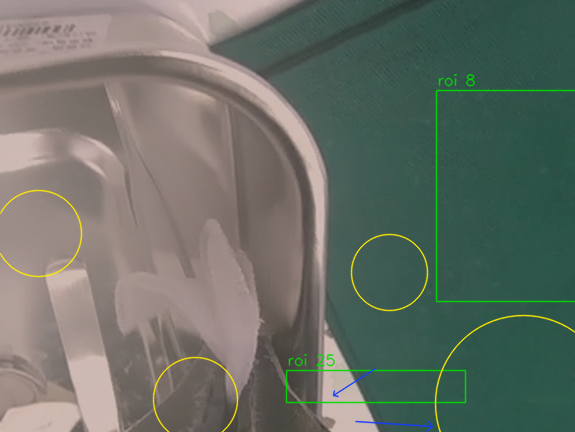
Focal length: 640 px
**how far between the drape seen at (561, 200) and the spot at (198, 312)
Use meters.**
0.114 m or so.

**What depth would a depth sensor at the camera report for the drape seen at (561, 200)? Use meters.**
Maybe 0.185 m.

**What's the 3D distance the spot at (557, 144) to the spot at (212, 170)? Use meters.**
Roughly 0.095 m in a straight line.

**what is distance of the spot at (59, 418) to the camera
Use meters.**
It's 0.170 m away.

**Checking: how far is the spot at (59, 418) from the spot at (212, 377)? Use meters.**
roughly 0.081 m

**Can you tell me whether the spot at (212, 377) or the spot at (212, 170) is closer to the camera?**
The nearer one is the spot at (212, 377).

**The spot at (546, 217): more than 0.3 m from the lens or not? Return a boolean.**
False

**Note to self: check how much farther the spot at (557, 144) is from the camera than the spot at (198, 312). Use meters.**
It's 0.039 m farther away.

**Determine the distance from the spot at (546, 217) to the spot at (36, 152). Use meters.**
Straight line: 0.141 m.

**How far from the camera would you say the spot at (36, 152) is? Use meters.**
Roughly 0.135 m from the viewpoint.

